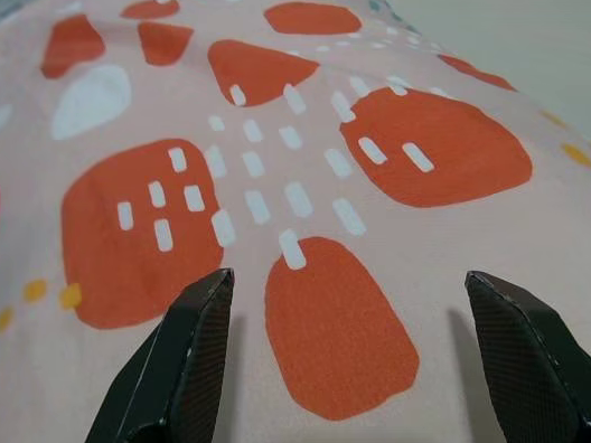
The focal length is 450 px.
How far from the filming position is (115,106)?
23.7cm

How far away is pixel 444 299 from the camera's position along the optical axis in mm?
136

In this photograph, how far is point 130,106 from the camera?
23.3cm

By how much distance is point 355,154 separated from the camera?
181mm

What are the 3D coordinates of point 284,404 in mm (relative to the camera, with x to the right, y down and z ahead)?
(-3, 50, 125)

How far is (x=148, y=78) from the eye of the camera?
248mm

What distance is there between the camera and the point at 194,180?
0.615ft

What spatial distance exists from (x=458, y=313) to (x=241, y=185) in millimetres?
94

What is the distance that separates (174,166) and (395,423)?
5.26 inches

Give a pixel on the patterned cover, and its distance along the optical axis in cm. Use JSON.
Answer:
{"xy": [337, 329], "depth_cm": 13.5}

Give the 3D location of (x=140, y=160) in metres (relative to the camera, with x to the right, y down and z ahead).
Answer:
(-0.067, -0.027, 0.202)

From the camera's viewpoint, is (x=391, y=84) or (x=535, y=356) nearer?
(x=535, y=356)

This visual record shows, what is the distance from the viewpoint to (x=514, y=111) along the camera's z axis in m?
0.197

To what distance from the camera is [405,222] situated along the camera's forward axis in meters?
0.156

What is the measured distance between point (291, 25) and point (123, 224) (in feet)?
0.563

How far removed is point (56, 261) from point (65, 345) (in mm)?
39

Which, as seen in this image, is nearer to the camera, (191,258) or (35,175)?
(191,258)

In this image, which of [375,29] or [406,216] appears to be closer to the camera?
[406,216]
